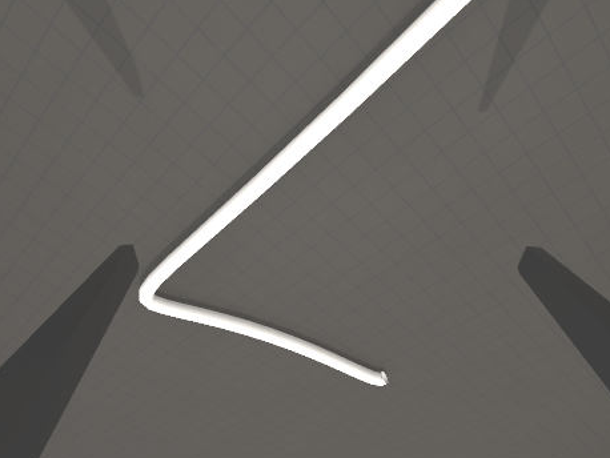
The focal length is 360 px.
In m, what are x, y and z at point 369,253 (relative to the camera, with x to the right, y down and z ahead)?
(0.027, 0.010, 0.149)

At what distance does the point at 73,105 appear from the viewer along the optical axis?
0.115 meters

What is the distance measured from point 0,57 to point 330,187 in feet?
0.369

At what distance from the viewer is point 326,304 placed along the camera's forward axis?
0.166 metres

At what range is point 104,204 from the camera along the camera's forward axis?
0.136 metres

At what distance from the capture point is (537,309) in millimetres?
167

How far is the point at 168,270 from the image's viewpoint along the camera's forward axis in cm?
14.7

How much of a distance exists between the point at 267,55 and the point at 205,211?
0.062 meters

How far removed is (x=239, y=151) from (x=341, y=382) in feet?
0.469

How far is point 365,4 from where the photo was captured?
99mm

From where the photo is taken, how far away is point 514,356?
0.610 ft

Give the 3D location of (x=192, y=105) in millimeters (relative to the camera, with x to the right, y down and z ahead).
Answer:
(-37, -40, 115)

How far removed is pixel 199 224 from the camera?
141mm

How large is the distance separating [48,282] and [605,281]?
0.244 meters

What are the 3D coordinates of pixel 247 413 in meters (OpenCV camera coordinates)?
(-0.036, 0.112, 0.221)

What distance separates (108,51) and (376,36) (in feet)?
0.263

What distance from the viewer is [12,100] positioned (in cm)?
11.4

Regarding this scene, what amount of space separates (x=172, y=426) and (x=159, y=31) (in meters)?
0.230
